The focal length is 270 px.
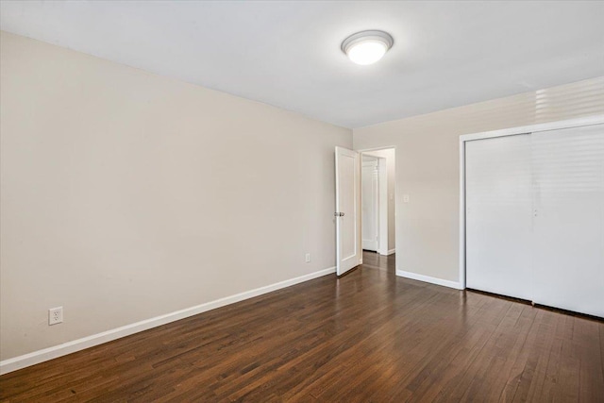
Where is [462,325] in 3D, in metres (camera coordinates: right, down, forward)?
(1.61, 1.24, 2.72)

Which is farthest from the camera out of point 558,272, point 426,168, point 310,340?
point 426,168

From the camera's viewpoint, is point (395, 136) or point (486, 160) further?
point (395, 136)

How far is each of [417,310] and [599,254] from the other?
195cm

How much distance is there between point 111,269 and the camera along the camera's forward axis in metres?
2.45

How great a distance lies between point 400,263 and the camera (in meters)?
4.36

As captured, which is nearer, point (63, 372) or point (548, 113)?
point (63, 372)

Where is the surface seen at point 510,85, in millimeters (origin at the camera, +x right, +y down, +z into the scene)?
(2303, -1285, 2998)

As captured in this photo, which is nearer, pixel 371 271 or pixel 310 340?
pixel 310 340

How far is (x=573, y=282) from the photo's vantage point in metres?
2.99

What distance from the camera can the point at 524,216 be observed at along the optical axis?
3303mm

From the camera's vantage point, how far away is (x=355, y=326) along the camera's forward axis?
271 centimetres

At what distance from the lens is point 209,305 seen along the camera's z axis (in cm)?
309

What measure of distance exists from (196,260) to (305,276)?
1.77 metres

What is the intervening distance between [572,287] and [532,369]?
1623 mm

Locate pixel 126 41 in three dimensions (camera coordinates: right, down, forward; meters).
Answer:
(-1.39, -1.27, 2.15)

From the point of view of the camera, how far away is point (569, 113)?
117 inches

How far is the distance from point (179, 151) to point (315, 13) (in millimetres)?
1862

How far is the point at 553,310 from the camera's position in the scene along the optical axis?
3.06 m

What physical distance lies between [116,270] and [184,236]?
65 cm

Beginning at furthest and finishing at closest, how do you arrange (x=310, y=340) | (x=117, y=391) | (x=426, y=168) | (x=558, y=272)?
(x=426, y=168) → (x=558, y=272) → (x=310, y=340) → (x=117, y=391)

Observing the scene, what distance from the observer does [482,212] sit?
3613 mm

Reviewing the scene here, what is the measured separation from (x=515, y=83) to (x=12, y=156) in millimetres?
4678
